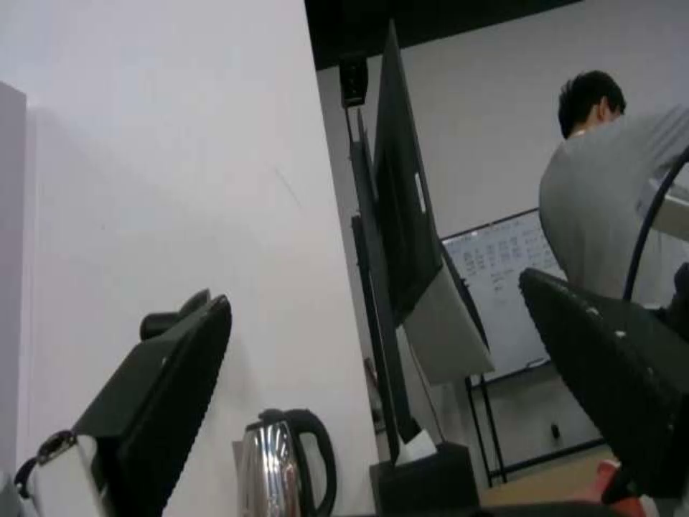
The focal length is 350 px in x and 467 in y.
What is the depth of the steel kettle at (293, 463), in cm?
73.7
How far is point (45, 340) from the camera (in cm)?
91.1
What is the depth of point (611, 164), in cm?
112.5
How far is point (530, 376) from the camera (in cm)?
303.6
